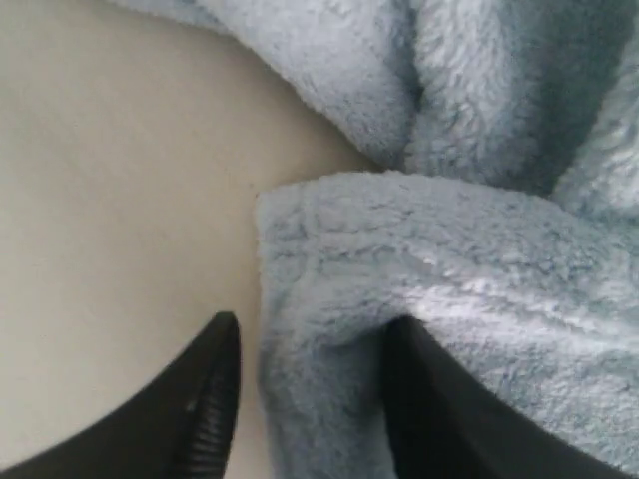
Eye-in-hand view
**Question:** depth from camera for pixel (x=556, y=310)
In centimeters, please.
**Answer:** Around 10.4 cm.

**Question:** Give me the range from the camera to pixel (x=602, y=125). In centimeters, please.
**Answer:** It's 9.9 cm away.

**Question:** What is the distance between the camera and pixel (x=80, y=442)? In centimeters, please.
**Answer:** It's 6.6 cm away.

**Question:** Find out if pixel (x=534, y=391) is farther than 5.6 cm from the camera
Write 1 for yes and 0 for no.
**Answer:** 1

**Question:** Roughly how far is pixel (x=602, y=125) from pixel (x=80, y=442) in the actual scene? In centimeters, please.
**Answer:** About 10.6 cm.

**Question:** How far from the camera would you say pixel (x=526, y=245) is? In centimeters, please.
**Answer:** Approximately 10.3 cm.

